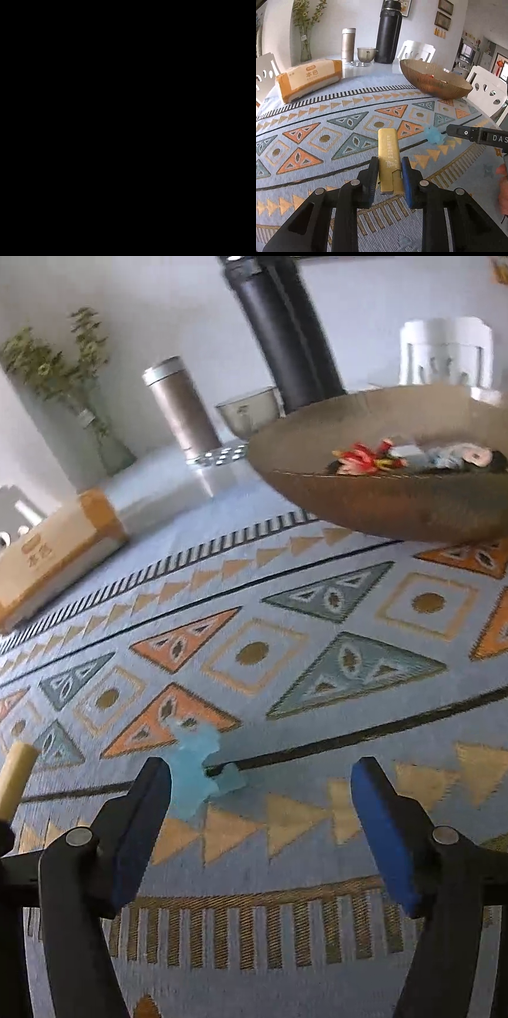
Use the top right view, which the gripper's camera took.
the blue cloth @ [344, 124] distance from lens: 0.210 meters
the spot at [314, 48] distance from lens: 0.667 meters
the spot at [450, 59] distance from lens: 1.291 meters
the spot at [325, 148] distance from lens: 0.166 meters
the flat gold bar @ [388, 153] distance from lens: 0.122 meters
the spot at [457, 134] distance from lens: 0.151 meters
